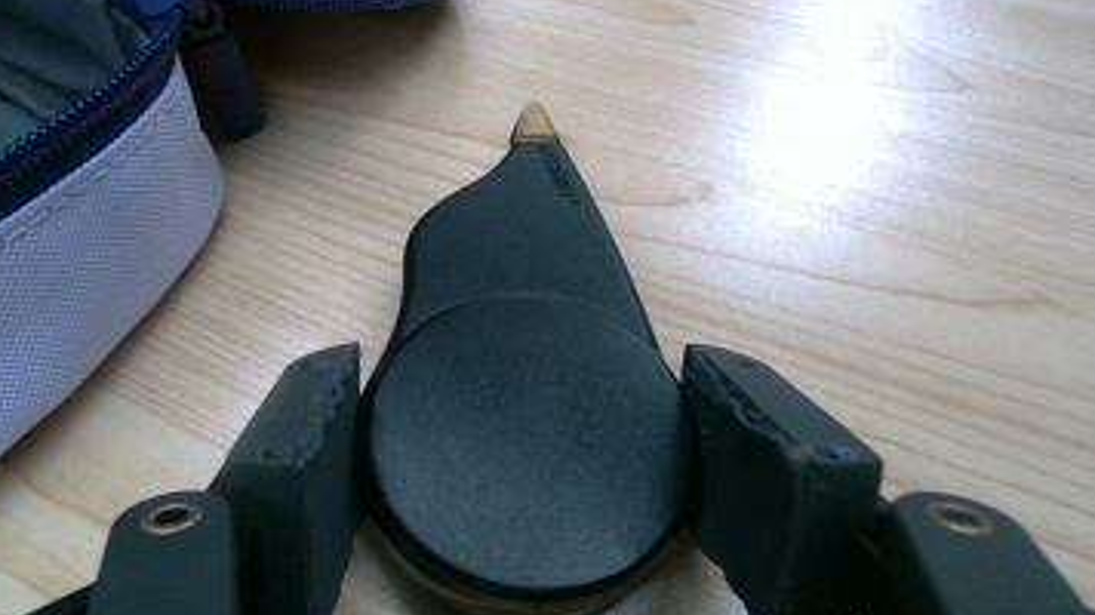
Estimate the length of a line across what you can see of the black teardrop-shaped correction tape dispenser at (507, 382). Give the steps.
Actual span ≈ 4.2 cm
Edge pixels: (362, 448), (645, 320)
Span in pixels = √((645 − 362)² + (448 − 320)²) = 311 px
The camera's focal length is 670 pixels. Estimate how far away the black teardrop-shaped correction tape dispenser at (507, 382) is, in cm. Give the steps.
Depth = focal length × actual span ÷ span in pixels = 670 × 4.2 ÷ 311 = 9.0 cm
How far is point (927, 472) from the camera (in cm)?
11.0
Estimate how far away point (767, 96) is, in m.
0.158
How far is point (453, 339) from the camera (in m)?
0.088
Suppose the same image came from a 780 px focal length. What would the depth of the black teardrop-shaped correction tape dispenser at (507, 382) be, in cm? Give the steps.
Depth = focal length × actual span ÷ span in pixels = 780 × 4.2 ÷ 311 = 10.5 cm
